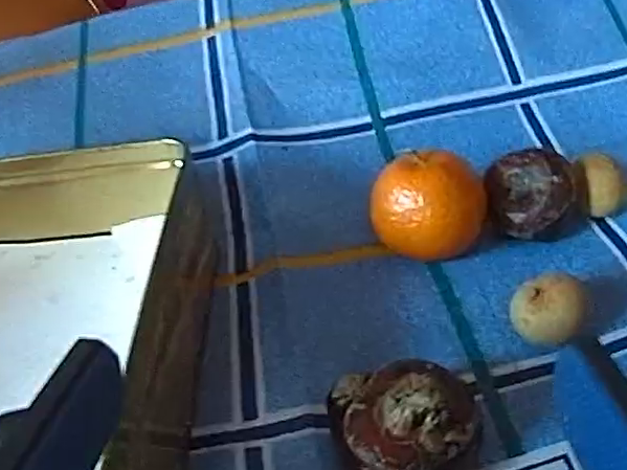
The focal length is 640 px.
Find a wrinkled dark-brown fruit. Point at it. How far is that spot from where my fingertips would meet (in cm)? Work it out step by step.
Where the fingertips would meet: pixel (333, 343), depth ≈ 13.1 cm
Wrinkled dark-brown fruit: pixel (530, 185), depth ≈ 25.1 cm
Ahead = object depth − fingertip depth = 25.1 − 13.1 = 12.0 cm
Right of the fingertips ≈ 7.9 cm
Down from the fingertips ≈ -3.1 cm
Total distance = √(ahead² + right² + down²) = √(12.0² + 7.9² + (-3.1)²) = 14.7 cm
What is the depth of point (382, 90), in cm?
32.6
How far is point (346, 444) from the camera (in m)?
0.17
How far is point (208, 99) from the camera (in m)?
0.33
